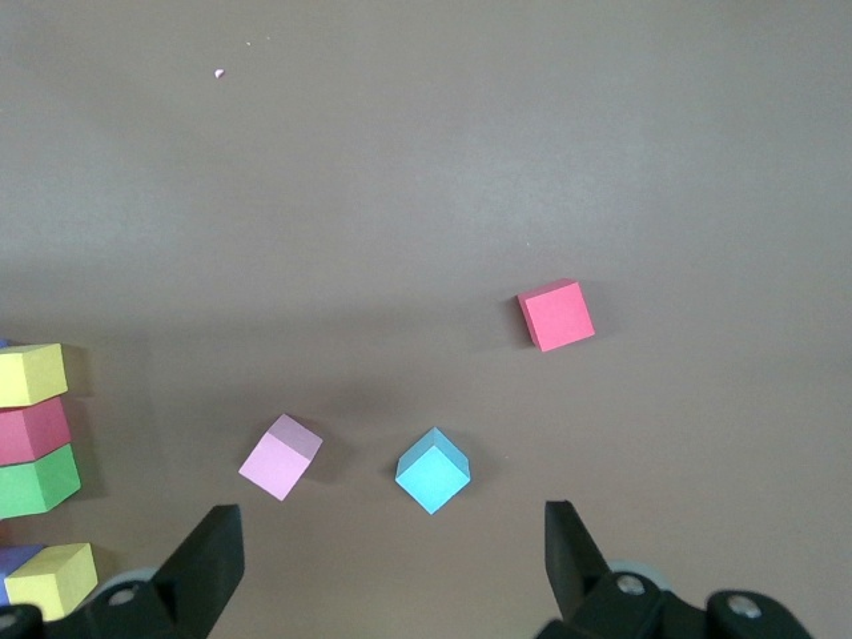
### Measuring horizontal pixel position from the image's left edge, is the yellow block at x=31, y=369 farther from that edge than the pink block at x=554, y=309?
no

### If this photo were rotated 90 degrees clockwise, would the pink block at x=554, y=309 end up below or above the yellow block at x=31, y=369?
below

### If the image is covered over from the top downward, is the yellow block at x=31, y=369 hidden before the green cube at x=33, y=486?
yes

